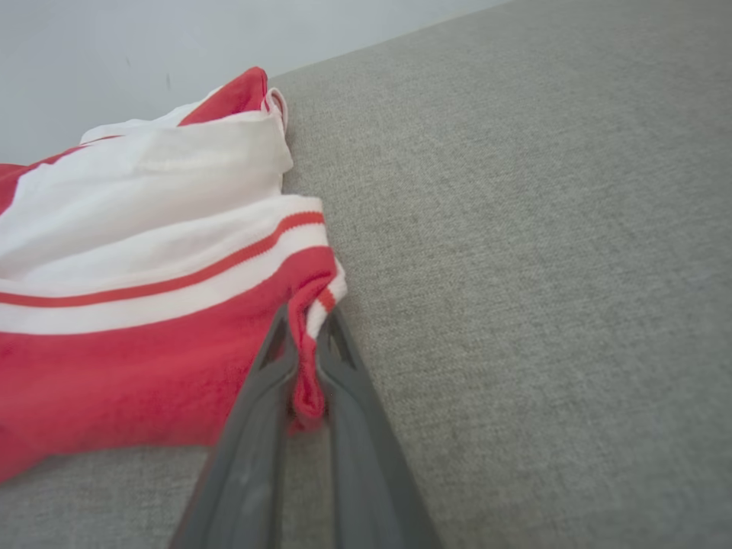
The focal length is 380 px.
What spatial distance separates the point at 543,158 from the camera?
15.5 cm

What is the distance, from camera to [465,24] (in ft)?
0.990

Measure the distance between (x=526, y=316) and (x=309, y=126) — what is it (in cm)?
15.8

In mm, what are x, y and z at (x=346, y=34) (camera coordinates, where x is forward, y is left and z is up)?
(467, 24, 286)

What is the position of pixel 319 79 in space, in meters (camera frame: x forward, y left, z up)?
(0.268, 0.032, 0.135)

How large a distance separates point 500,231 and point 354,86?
0.525 ft

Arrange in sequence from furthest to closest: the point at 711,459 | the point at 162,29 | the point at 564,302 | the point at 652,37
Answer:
the point at 162,29 → the point at 652,37 → the point at 564,302 → the point at 711,459

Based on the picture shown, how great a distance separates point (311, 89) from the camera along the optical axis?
25.6cm

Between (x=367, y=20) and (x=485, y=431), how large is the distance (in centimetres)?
50.2

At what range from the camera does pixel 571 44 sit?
0.226 meters

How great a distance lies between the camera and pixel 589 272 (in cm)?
11.5

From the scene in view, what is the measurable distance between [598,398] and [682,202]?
0.078m

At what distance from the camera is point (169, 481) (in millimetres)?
90

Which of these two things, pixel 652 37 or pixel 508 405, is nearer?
pixel 508 405

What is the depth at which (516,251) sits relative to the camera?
0.410 ft

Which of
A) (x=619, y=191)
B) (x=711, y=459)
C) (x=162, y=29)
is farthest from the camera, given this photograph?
(x=162, y=29)

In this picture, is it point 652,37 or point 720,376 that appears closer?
point 720,376

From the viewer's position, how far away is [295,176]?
17.7 cm

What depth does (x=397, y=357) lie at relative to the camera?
10.5 cm

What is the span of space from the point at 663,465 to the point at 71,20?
1.980ft

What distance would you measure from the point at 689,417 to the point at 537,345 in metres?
0.034

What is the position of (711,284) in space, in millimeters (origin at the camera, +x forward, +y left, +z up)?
(107, -92, -3)

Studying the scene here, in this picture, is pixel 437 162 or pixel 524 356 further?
pixel 437 162
